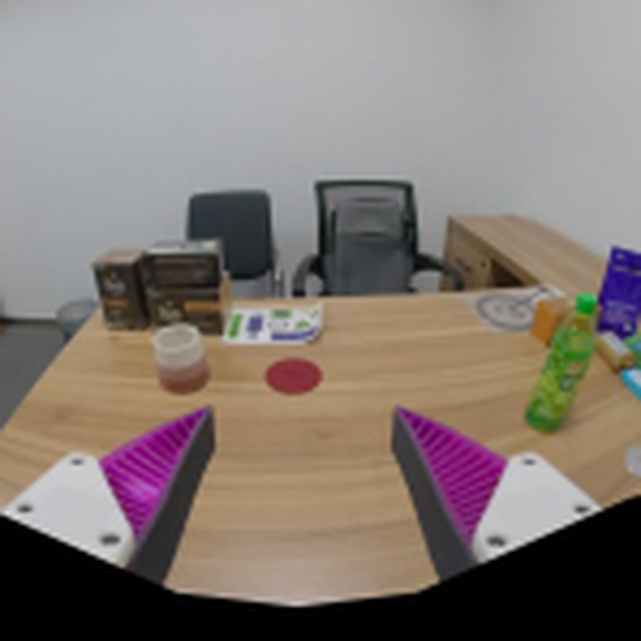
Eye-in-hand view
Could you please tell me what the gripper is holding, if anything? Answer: Nothing; it is empty.
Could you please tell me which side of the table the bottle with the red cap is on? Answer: The right side, but its cap is green.
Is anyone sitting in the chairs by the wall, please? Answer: No, the chairs are unoccupied.
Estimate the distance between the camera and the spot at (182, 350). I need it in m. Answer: 0.5 metres.
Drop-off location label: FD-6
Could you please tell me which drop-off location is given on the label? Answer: The drop-off location given is FD-6.
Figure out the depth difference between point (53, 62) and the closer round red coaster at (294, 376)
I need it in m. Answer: 0.6 metres.
